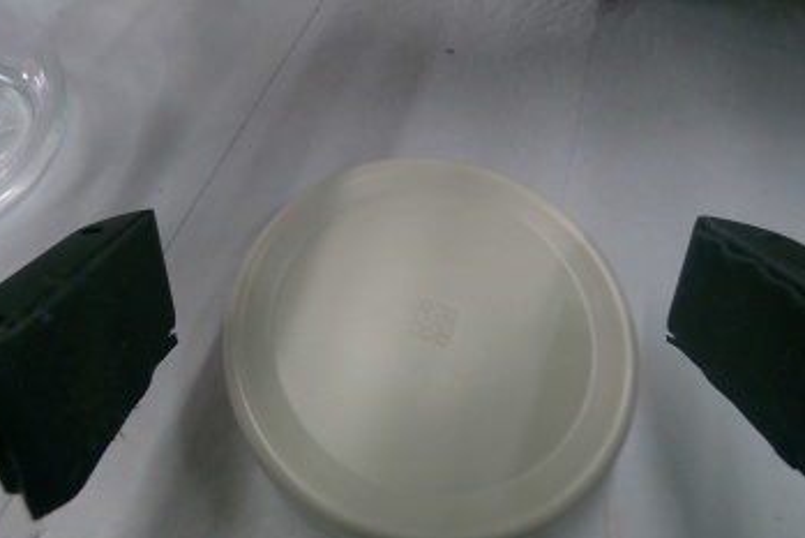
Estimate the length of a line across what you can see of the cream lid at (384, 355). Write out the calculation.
Real size ~ 8.0 cm
Edge pixels: (224, 355), (635, 355)
Size in pixels = 635 - 224 = 411 px
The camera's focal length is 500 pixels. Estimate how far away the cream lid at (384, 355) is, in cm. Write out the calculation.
Distance from the camera = focal length * real size / size in pixels = 500 * 8.0 / 411 = 9.7 cm
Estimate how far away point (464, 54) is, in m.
0.164
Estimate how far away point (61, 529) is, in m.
0.095
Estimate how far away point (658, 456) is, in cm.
10.9
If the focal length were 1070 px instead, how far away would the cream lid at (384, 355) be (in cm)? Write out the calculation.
Distance from the camera = focal length * real size / size in pixels = 1070 * 8.0 / 411 = 20.8 cm
